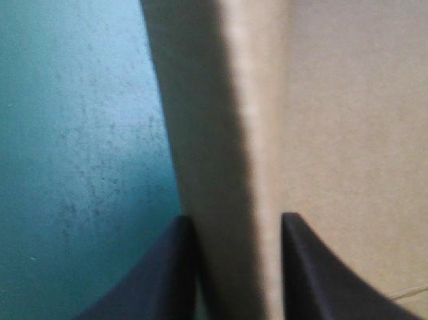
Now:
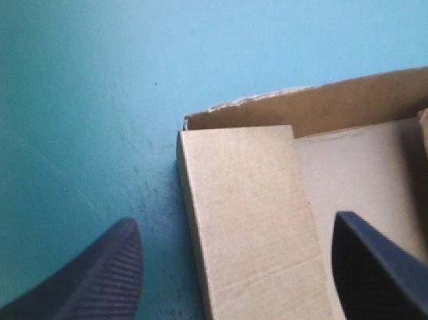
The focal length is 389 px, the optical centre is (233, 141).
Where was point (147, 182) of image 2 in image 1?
[98, 57]
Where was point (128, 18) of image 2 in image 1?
out of view
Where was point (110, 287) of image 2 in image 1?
on the gripper
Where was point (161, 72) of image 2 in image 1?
out of view
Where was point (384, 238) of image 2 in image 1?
on the gripper
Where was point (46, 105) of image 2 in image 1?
out of view
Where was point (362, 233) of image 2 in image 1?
on the gripper
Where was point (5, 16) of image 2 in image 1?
out of view
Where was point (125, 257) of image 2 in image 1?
on the gripper
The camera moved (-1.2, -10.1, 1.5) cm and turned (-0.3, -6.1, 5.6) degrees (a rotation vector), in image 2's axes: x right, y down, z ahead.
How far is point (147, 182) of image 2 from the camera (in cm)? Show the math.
Match in image 1: (98, 57)
Lens distortion: small
Corrected for the turn = (98, 57) rotated by (0.3, 6.1, -5.6) degrees = (135, 69)
Disparity in y = 69 − 182 = -113 px
Pixels from centre = 69 − 141 = -72 px
Depth = (focal length × move down − pixels from centre × move ahead) ÷ disparity = (389 × (-10.1) − (-72) × 1.5) ÷ (-113) = (-3928.9 − (-108)) ÷ (-113) = -3820.9 ÷ (-113) = 33.8 cm
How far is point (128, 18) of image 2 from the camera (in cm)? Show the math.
Match in image 1: out of view, so can't triangulate
Depth ≈ 36.3 cm
